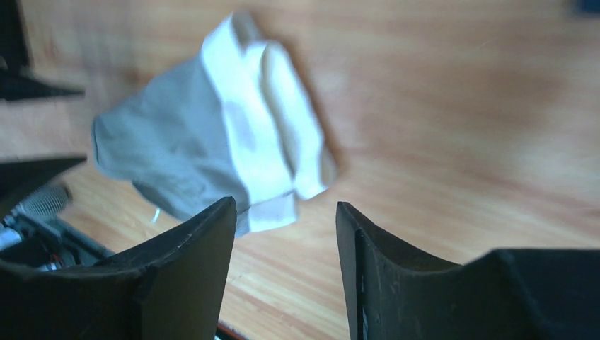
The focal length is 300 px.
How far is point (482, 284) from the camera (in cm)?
3.6
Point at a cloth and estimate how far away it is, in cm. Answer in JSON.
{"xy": [213, 136], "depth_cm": 21.9}
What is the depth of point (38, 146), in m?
0.442
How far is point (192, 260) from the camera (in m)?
0.092
